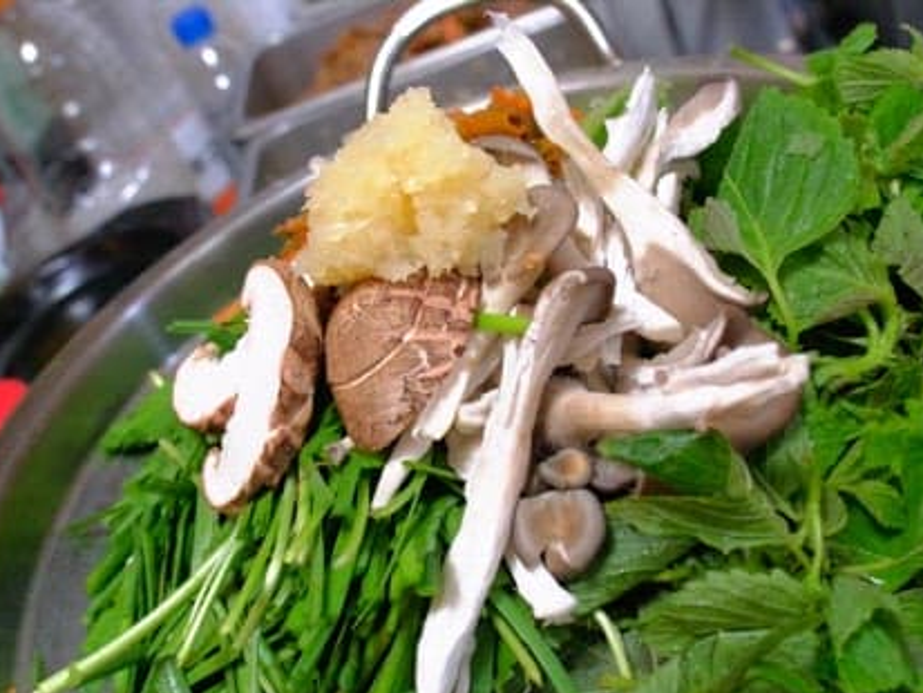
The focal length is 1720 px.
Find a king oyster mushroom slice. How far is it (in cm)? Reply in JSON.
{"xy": [492, 501], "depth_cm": 41.7}
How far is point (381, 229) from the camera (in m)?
0.422
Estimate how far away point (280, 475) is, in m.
0.441
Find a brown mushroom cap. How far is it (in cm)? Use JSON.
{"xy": [255, 387], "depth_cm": 43.9}
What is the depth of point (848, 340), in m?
0.437
